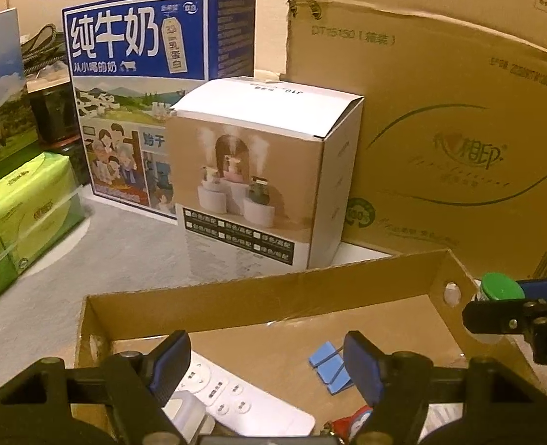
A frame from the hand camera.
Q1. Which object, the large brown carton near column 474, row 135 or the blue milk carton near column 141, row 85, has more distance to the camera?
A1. blue milk carton

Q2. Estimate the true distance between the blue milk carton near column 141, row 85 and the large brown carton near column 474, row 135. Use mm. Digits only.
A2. 348

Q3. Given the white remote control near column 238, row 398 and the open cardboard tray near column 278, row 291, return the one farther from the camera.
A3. open cardboard tray

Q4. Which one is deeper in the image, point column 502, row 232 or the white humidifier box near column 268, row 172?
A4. point column 502, row 232

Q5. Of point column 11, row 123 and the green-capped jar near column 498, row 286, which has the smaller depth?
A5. green-capped jar near column 498, row 286

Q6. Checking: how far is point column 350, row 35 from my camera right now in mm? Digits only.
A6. 309

